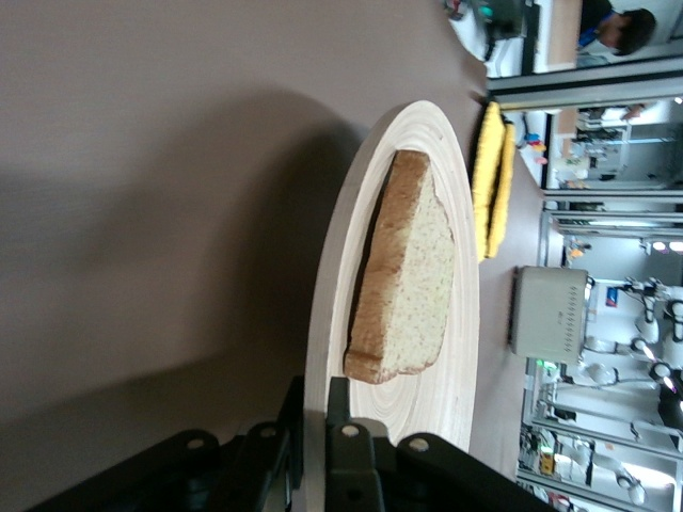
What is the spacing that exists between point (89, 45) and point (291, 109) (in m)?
0.108

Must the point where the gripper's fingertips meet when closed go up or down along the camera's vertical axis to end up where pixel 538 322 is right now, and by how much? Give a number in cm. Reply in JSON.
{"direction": "down", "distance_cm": 10.1}

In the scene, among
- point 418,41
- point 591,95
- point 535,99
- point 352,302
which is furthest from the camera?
point 535,99

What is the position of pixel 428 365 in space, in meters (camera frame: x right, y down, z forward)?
(0.054, 0.067, 0.266)

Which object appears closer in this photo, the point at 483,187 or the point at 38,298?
the point at 38,298

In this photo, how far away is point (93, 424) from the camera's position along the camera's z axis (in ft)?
0.466

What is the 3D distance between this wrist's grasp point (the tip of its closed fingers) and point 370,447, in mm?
57

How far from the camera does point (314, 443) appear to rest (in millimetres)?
133

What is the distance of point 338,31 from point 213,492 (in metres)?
0.261

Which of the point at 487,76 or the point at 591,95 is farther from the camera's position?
the point at 487,76

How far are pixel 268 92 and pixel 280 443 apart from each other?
0.166 meters

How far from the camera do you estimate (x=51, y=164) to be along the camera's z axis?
0.410 ft

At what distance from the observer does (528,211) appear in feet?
4.261

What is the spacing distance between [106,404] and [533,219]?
151.8 cm

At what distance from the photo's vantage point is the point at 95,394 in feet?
0.465

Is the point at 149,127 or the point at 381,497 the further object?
the point at 149,127

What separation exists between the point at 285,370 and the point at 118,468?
0.140 metres

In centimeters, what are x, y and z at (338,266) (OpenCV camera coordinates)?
(-0.2, 0.2, 14.9)

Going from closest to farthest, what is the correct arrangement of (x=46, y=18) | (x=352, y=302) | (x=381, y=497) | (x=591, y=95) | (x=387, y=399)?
(x=381, y=497), (x=46, y=18), (x=352, y=302), (x=387, y=399), (x=591, y=95)

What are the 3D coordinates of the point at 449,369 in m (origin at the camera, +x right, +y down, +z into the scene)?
(0.084, 0.087, 0.330)

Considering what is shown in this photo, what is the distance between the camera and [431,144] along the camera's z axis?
0.245m

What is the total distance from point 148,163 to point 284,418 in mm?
104

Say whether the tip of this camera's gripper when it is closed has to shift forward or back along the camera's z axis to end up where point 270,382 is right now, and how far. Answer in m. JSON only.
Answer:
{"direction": "forward", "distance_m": 0.061}

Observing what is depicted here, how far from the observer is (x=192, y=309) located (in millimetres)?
175

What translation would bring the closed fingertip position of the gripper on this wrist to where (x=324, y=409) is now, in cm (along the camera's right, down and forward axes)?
(0.4, -1.4, -3.1)

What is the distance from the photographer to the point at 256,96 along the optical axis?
0.200m

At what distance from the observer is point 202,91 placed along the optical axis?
0.172 meters
